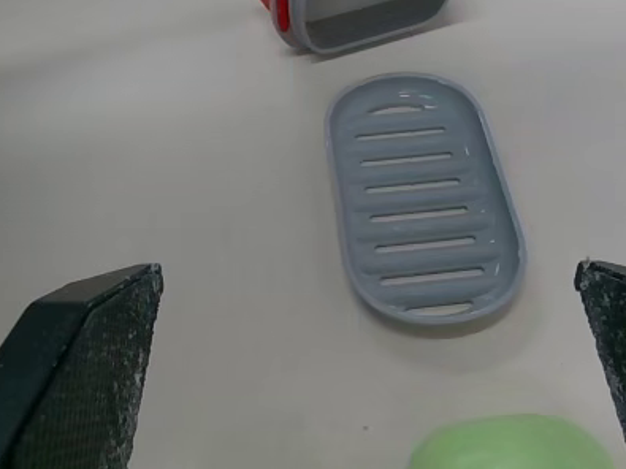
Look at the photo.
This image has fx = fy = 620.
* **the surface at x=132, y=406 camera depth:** 88 mm
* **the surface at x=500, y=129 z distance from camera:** 241 mm
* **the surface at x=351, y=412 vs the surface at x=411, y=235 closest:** the surface at x=351, y=412
